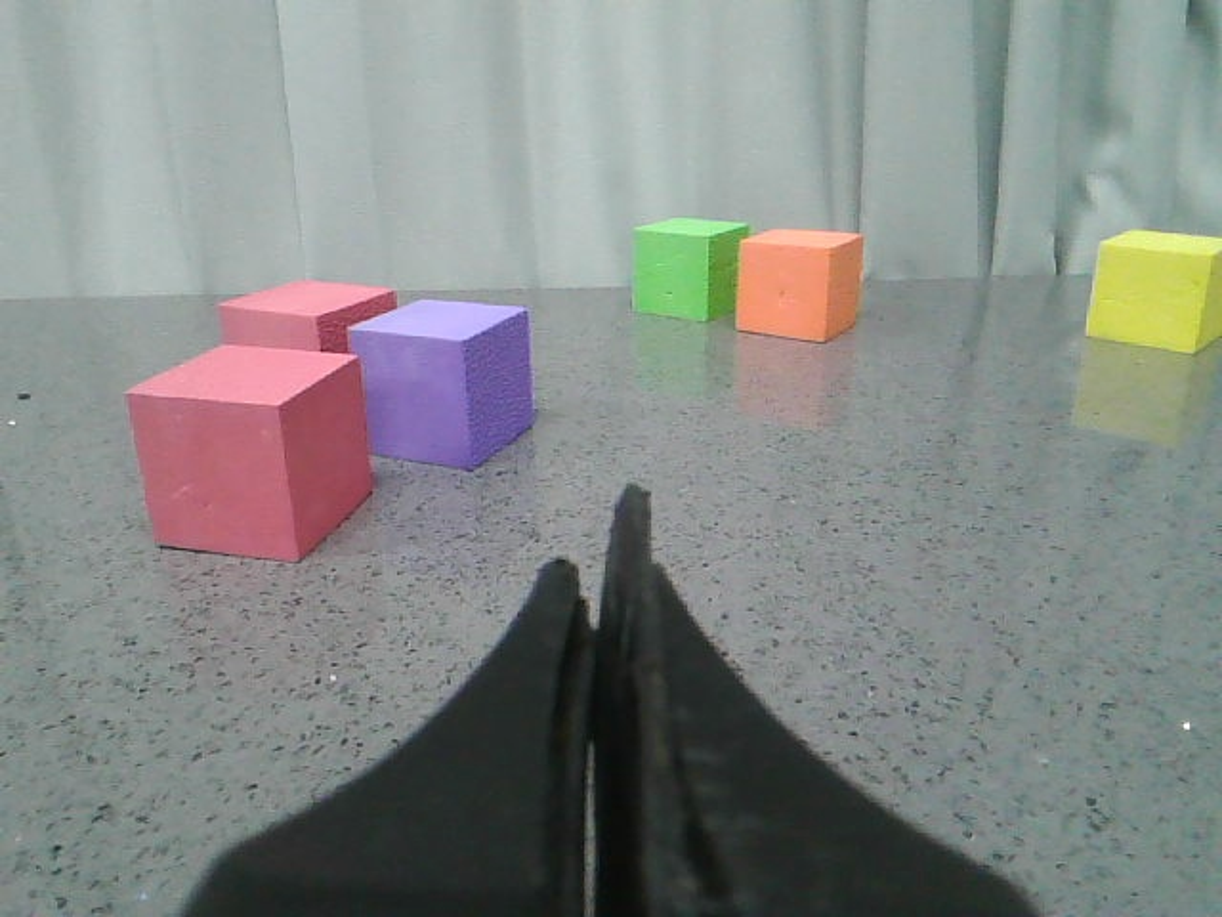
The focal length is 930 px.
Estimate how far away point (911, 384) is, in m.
0.513
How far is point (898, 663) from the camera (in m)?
0.276
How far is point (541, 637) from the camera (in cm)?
9.6
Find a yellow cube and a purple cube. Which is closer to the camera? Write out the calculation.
Yellow cube: at (1156, 297), depth ≈ 55.9 cm
Purple cube: at (443, 363), depth ≈ 39.9 cm
Depths: 39.9 < 55.9
Closer to the camera: purple cube
